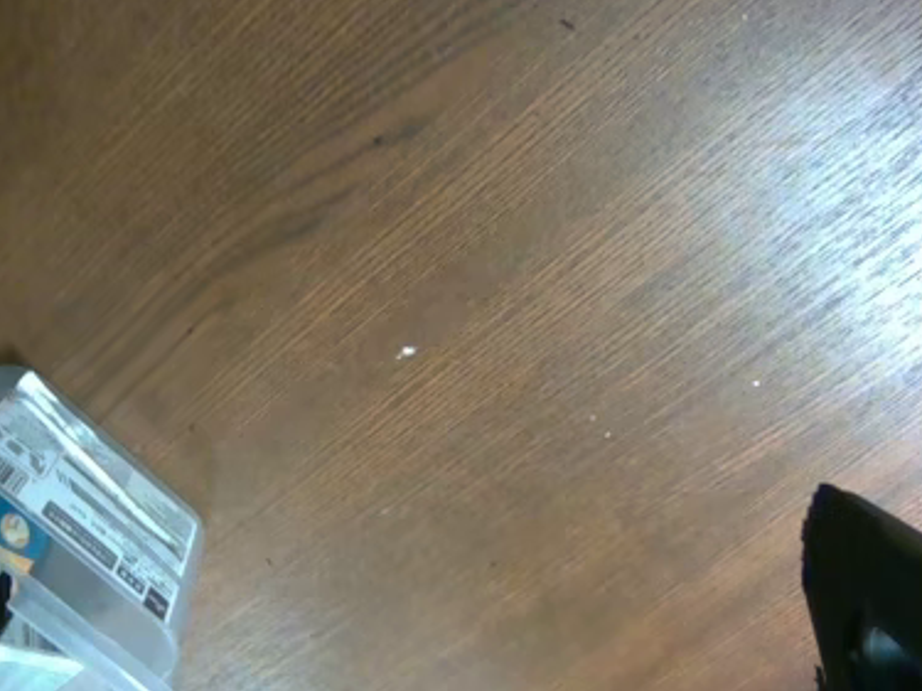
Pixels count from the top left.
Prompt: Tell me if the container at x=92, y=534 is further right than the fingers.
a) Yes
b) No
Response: b

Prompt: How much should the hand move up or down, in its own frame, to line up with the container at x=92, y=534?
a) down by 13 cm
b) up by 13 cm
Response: a

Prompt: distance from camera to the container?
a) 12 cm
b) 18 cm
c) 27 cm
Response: c

